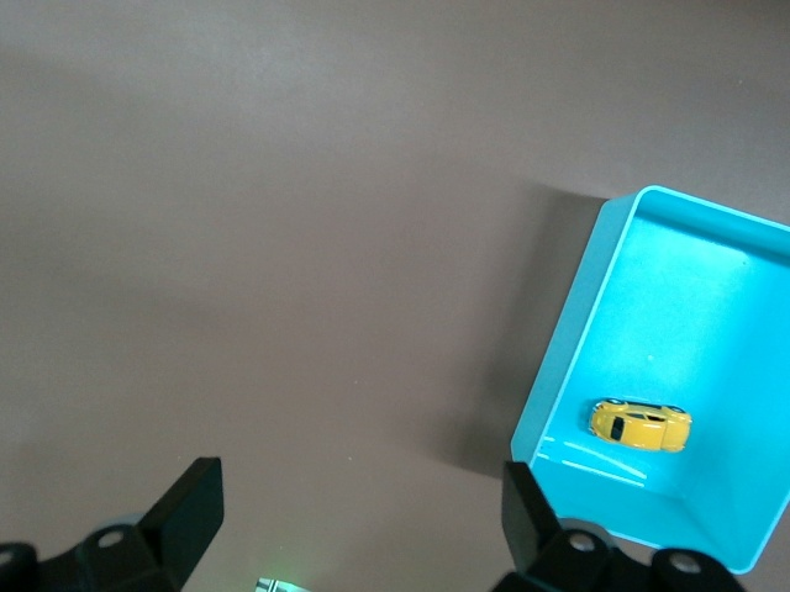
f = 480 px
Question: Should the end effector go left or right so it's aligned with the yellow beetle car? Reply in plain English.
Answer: Looks like right.

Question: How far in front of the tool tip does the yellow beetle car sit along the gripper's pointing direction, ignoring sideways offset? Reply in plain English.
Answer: 12.7 inches more.

